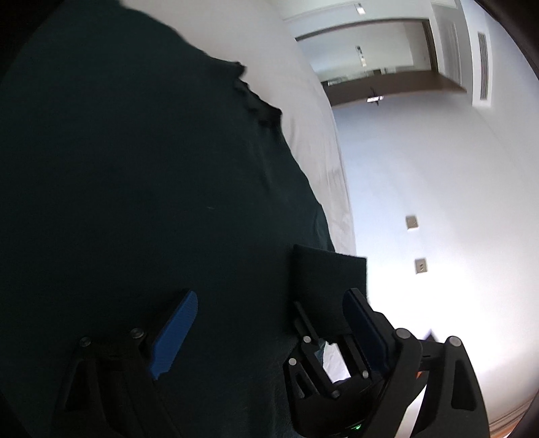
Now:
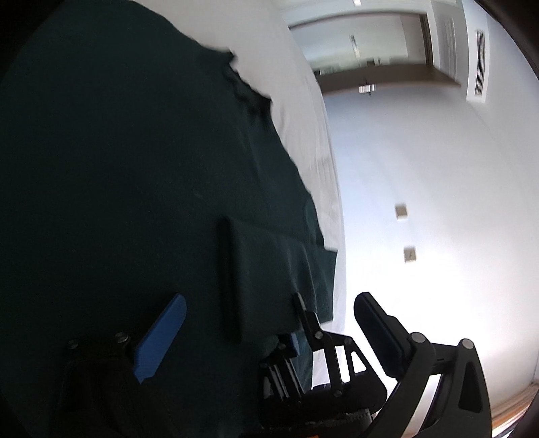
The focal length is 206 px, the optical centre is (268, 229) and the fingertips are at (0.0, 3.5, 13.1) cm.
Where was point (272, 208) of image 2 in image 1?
[279, 220]
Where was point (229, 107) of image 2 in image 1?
[238, 117]
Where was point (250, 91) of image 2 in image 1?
[260, 102]
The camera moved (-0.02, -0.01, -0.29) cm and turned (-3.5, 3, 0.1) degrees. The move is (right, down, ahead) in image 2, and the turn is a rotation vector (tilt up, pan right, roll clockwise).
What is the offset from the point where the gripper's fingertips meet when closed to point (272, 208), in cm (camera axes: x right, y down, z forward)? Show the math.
Same point in image 1: (279, 220)
Lens distortion: small
Without the rotation = (279, 220) rotated by (3.5, -3, -0.1) degrees = (268, 207)
Disparity in x = 268 - 272 = -4 px, too small to triangulate
Depth by eye: about 23.1 cm
Right of the camera = (x - centre x) * depth / focal length = (272 - 268) * 23.1 / 206 = 0.4 cm
Down from the camera = (y - centre y) * depth / focal length = (208 - 229) * 23.1 / 206 = -2.4 cm
Offset = (right, down, depth) - fingertips = (0.4, -2.4, 23.1) - (0.0, 3.5, 13.1) = (0.4, -5.9, 10.0) cm
If I closed now, would that point be between the fingertips? no
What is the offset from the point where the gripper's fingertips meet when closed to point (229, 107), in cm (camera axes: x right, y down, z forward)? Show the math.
Same point in image 1: (238, 117)
Lens distortion: too large to triangulate
Depth by eye: about 17.0 cm
Right of the camera: about -3.7 cm
Down from the camera: about -11.7 cm
Offset = (right, down, depth) - fingertips = (-3.7, -11.7, 17.0) - (0.0, 3.5, 13.1) = (-3.7, -15.2, 3.9) cm
If I closed now, would that point be between the fingertips? no
